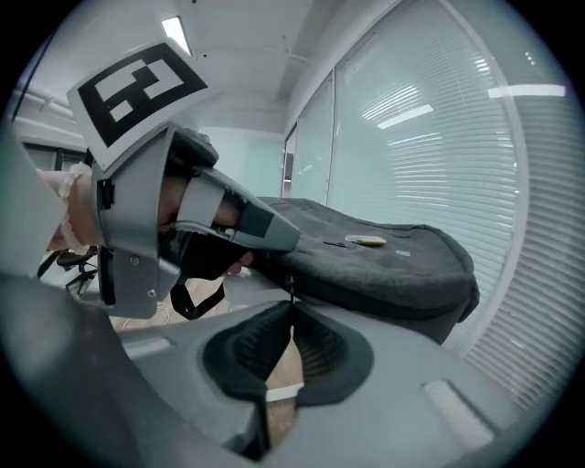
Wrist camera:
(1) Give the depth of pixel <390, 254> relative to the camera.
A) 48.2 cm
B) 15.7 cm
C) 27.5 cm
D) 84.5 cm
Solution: B
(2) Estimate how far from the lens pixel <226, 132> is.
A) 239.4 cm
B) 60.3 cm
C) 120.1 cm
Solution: A
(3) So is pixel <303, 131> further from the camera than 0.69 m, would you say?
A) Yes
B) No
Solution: A
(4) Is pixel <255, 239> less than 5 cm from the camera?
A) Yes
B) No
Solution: B
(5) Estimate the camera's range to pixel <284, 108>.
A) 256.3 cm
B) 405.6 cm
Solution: A
